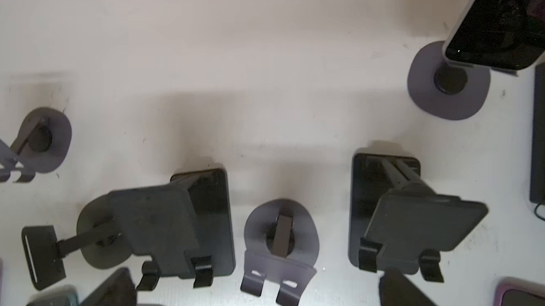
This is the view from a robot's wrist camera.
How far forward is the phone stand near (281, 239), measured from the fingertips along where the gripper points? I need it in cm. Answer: 14.7 cm more.
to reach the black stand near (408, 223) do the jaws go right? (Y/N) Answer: Y
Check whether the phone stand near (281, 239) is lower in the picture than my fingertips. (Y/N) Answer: N.
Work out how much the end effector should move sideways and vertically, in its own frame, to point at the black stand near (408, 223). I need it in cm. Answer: It's 11.5 cm right and 6.9 cm down.
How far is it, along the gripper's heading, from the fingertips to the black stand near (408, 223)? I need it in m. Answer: Something like 0.092 m.
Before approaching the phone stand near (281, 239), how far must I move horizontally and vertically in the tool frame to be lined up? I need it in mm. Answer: Shift 28 mm right and 143 mm down.
